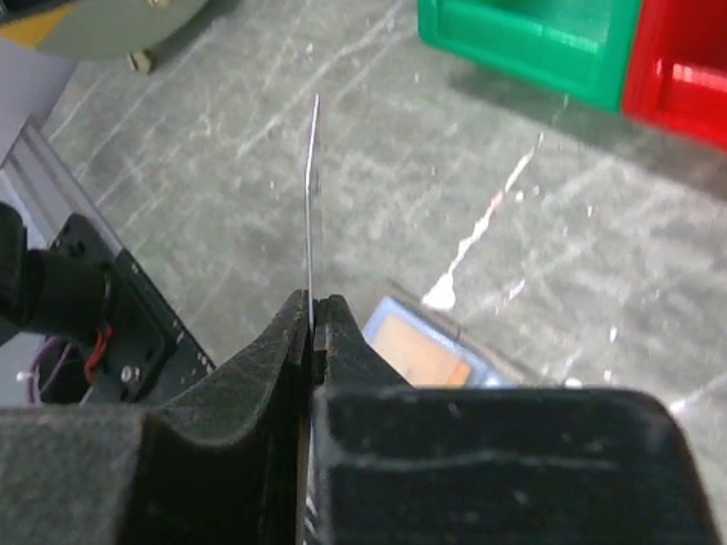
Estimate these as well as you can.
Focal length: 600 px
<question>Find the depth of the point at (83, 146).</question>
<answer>568 mm</answer>
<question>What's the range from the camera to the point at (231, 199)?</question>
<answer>428 mm</answer>
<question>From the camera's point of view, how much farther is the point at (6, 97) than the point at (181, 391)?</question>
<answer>208 mm</answer>
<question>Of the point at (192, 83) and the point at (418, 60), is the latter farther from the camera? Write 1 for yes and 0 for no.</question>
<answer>0</answer>
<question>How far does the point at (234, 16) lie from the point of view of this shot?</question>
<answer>478 mm</answer>
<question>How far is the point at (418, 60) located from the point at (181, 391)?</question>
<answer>267 mm</answer>
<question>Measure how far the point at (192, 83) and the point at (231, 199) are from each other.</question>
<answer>132 mm</answer>
